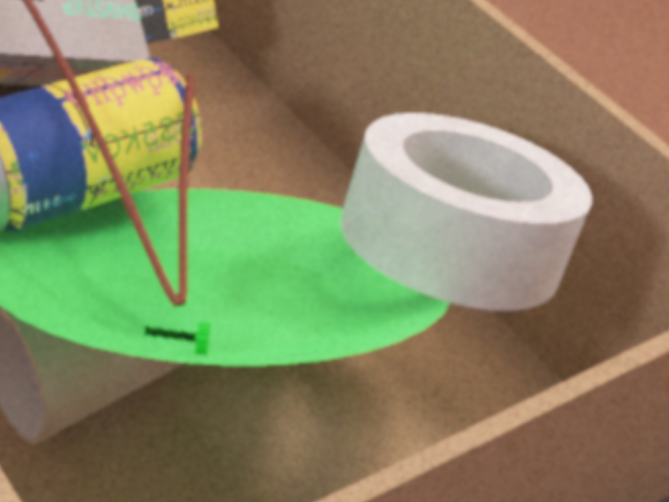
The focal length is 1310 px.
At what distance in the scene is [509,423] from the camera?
1.716ft

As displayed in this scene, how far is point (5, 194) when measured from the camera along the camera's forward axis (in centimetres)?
62.7

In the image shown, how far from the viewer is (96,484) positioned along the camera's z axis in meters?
0.656

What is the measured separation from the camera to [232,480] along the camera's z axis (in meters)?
0.679

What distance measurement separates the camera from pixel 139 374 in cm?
66.3

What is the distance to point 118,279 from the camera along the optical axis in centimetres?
66.4

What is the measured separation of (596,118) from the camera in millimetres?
708

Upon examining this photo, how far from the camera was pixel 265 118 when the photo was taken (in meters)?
0.907
